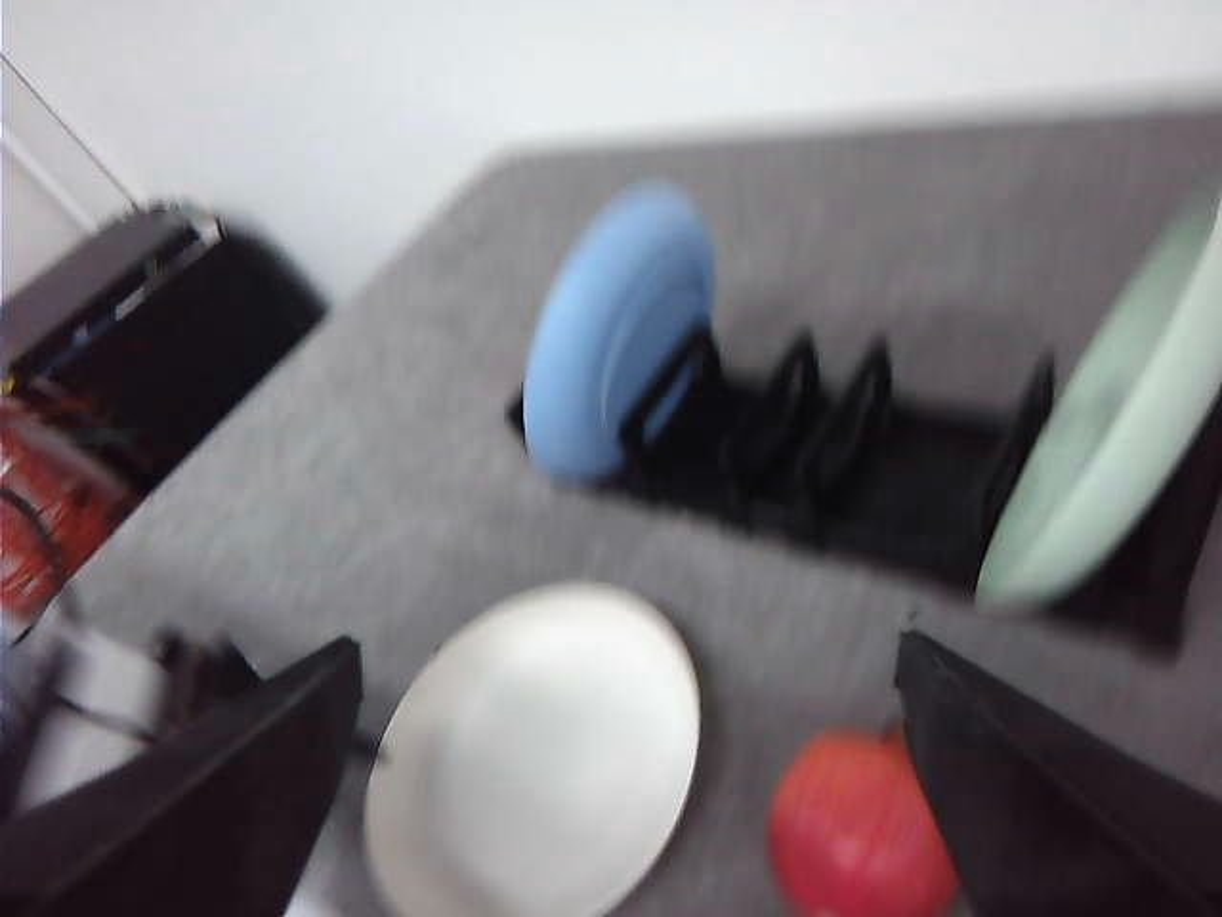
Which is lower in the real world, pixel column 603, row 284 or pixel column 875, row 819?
pixel column 875, row 819

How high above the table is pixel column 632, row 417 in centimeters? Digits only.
7.2

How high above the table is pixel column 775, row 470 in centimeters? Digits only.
1.6

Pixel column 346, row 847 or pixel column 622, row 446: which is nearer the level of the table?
pixel column 346, row 847

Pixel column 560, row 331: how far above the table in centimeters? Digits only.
16.6

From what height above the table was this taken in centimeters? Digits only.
40.9

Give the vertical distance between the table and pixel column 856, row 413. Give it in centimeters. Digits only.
4.5

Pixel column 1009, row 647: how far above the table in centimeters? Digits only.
0.0

